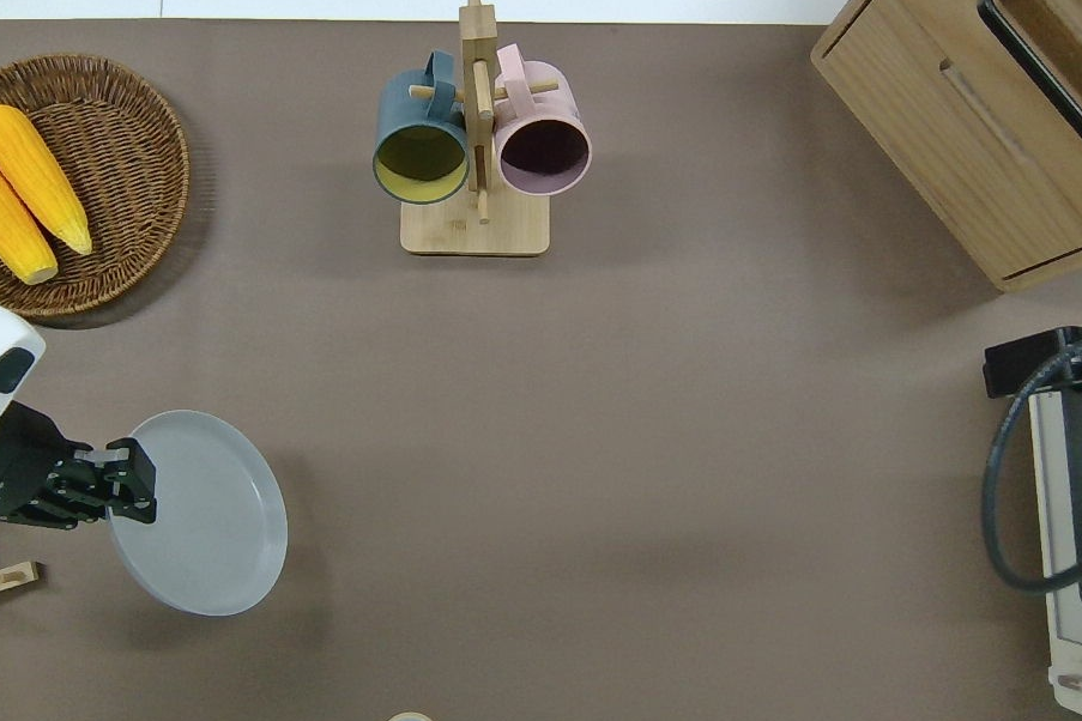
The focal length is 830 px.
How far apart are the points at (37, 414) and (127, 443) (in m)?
0.063
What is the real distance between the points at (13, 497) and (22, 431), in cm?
4.6
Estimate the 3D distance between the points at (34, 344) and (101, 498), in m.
0.146
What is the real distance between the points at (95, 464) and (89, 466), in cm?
0.6
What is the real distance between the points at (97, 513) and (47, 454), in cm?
10.2
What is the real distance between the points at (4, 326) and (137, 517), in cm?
21.8
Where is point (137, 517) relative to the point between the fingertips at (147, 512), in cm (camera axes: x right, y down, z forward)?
-0.6, 0.3, -0.8
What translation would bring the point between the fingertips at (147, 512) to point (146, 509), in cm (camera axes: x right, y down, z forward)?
0.7, -0.6, -1.8
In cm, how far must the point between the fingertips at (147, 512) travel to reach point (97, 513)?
4.8
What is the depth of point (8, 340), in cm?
53.4
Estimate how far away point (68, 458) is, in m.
0.589
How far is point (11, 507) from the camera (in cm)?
56.9
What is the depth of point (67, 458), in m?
0.589
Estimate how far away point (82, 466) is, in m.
0.597
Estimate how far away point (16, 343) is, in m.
0.533
